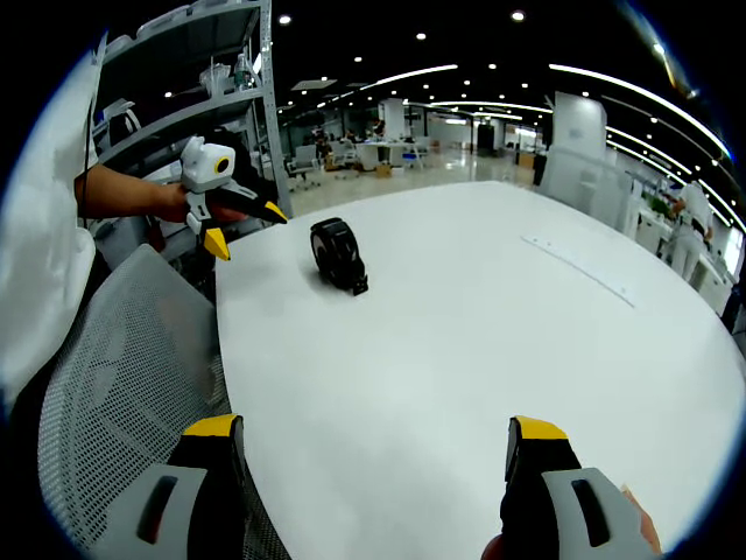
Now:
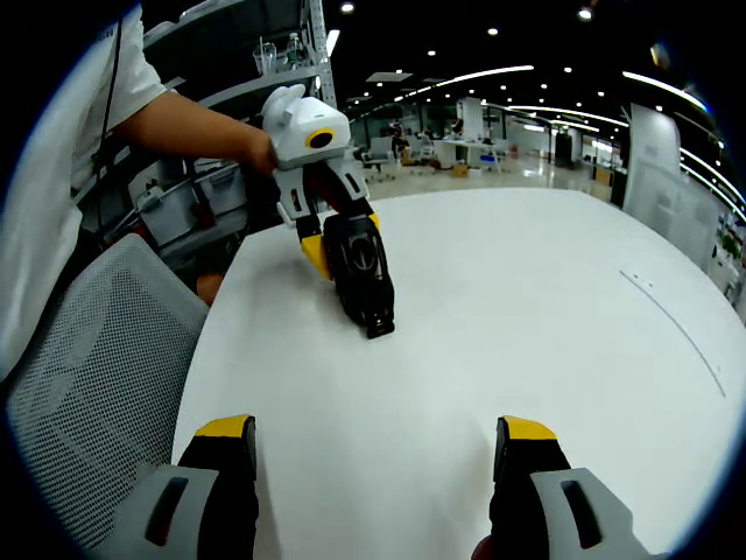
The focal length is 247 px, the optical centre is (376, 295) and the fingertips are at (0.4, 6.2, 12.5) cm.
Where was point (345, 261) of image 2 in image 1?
[335, 249]
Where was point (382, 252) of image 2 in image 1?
[355, 243]
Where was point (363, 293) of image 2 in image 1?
[347, 268]
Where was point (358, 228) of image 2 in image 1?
[339, 227]
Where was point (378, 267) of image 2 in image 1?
[354, 253]
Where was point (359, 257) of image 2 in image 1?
[345, 245]
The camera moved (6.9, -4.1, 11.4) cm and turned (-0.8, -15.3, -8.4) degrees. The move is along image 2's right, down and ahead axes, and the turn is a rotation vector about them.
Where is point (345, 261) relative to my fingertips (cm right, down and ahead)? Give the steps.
In image 1: (335, 249)
Lens distortion: small
Without the rotation = (335, 249) rotated by (0.8, 15.3, 8.4) degrees = (409, 245)
Parallax in x = 409 - 345 = 64 px
Pixels from centre = 409 - 376 = 33 px
Depth = (focal length · move right - pixels from centre · move ahead) / parallax = (247 · 6.9 - 33 · 11.4) / 64 = (1704.3 - 376.2) / 64 = 1328.1 / 64 = 20.8 cm
Right of the camera = (x - centre x) · depth / focal length = (345 - 376) · 20.8 / 247 = -2.6 cm
Down from the camera = (y - centre y) · depth / focal length = (261 - 295) · 20.8 / 247 = -2.9 cm
From the fingertips = (right, down, depth) - fingertips = (-2.6, -2.9, 20.8) - (0.4, 6.2, 12.5) = (-3.0, -9.1, 8.3) cm
Between the fingers? no
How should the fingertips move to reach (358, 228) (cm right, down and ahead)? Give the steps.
In image 1: (339, 227)
Lens distortion: small
Without the rotation = (339, 227) rotated by (0.8, 15.3, 8.4) degrees = (416, 223)
Parallax in x = 416 - 358 = 58 px
Pixels from centre = 416 - 376 = 40 px
Depth = (focal length · move right - pixels from centre · move ahead) / parallax = (247 · 6.9 - 40 · 11.4) / 58 = (1704.3 - 456) / 58 = 1248.3 / 58 = 21.5 cm
Right of the camera ≈ -1.6 cm
Down from the camera ≈ -6.0 cm
From the fingertips = (right, down, depth) - fingertips = (-1.6, -6.0, 21.5) - (0.4, 6.2, 12.5) = (-2.0, -12.2, 9.0) cm
Between the fingers? no
